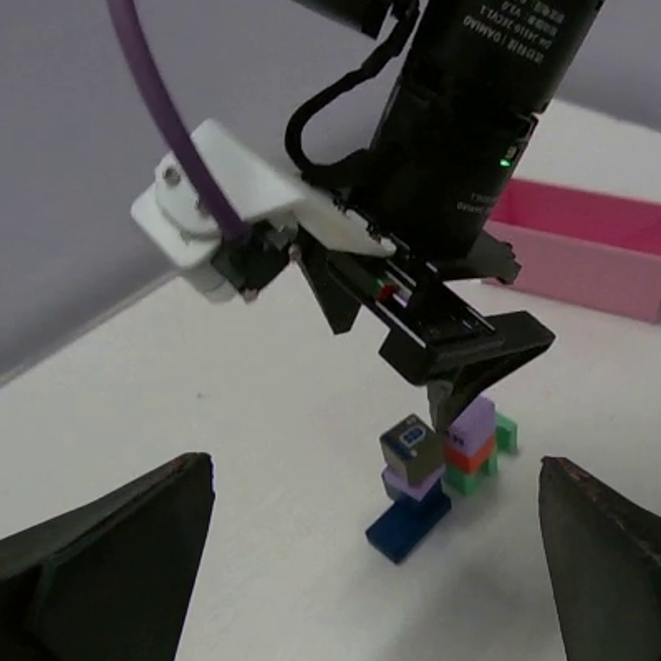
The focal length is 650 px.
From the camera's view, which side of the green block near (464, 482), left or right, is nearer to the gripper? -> Left.
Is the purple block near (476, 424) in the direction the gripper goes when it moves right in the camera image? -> Yes.
